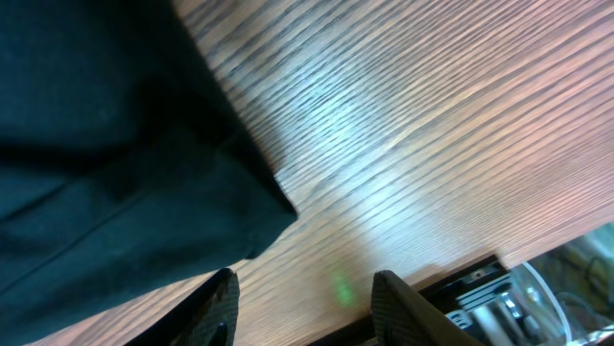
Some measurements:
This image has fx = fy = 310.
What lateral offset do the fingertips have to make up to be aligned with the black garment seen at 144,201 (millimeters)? 70 mm to the left
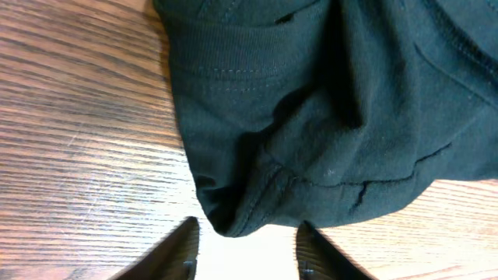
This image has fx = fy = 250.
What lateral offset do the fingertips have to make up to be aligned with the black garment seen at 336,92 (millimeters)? 40 mm to the right
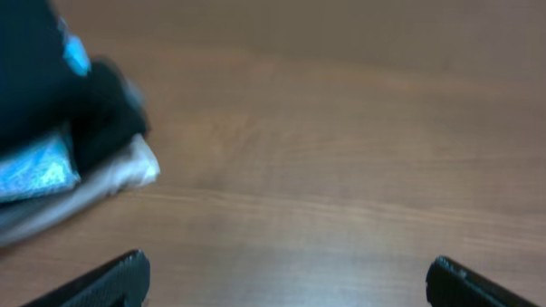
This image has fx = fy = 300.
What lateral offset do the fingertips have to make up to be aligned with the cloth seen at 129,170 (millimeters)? 187 mm to the left
